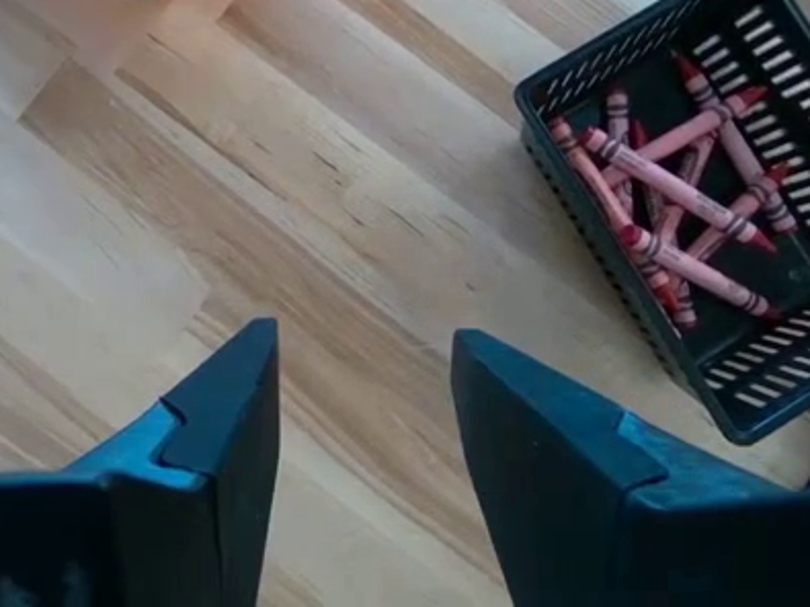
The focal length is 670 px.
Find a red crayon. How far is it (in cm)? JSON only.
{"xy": [698, 204], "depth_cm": 27.1}
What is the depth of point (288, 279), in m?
0.29
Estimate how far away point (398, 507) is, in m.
0.28
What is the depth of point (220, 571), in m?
0.07
